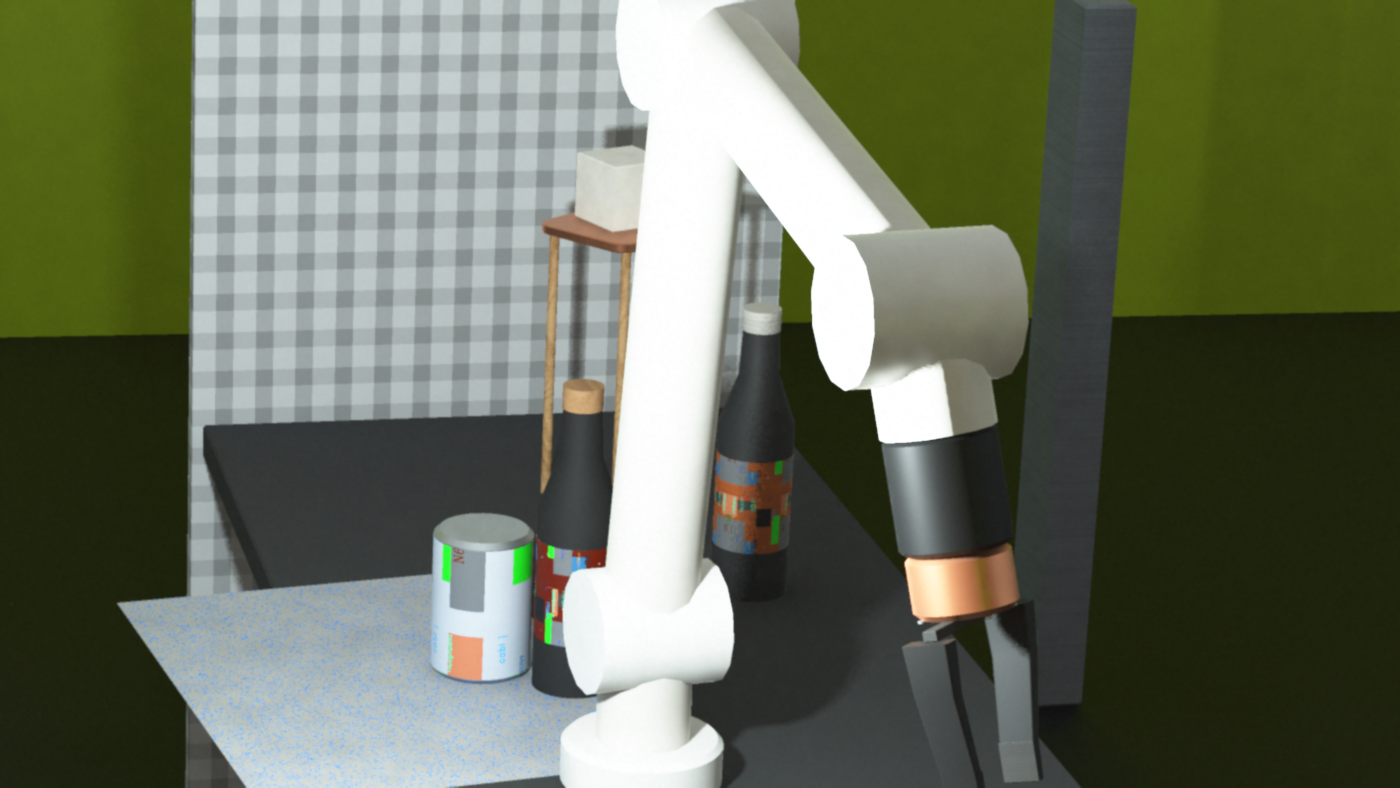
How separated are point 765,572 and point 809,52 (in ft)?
9.246

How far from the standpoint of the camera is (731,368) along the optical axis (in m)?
3.655

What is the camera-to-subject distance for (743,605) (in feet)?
10.456

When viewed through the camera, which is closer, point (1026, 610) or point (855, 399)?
point (1026, 610)

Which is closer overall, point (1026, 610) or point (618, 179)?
point (1026, 610)

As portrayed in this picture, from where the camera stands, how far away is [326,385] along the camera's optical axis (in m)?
3.565

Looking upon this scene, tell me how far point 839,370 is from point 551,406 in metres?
1.150

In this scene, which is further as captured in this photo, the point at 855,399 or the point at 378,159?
the point at 855,399

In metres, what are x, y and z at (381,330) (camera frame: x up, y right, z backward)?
(0.055, -0.278, -3.562)

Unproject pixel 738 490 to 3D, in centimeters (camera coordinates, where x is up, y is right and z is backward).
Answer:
(-7.5, 3.0, -316.9)

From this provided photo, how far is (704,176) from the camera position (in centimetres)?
263.4

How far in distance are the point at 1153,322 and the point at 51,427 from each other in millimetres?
1707

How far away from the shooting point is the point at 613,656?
2757 mm

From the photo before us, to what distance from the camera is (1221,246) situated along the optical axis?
20.236ft

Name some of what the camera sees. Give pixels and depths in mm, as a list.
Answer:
- can (481,598): 2980 mm

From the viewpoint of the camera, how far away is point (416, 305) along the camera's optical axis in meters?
3.563

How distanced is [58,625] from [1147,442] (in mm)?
1610

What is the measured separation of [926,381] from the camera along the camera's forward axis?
224.2 cm
